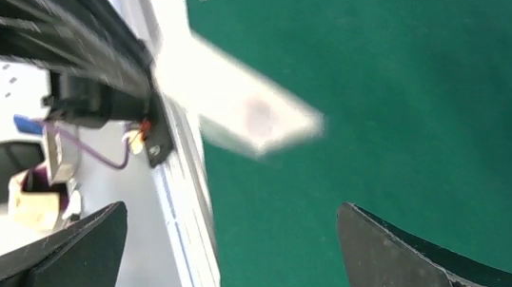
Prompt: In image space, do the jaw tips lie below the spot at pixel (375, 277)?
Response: No.

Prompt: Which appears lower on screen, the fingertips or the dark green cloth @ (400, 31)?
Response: In the photo, the fingertips appear lower than the dark green cloth @ (400, 31).

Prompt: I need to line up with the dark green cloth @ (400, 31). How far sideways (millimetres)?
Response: For the dark green cloth @ (400, 31): 110 mm to the right.

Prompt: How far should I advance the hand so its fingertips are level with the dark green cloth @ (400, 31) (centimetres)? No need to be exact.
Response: Estimated 14 cm.

